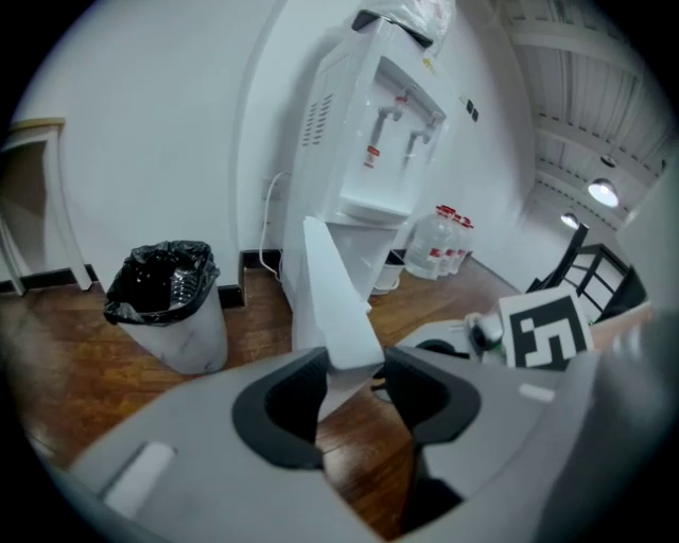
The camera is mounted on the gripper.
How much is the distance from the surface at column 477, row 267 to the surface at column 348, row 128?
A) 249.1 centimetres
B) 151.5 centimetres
A
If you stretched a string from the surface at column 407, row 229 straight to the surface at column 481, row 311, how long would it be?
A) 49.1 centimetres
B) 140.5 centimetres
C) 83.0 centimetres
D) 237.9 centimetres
C
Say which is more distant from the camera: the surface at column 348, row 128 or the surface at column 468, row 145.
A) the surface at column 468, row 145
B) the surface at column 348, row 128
A
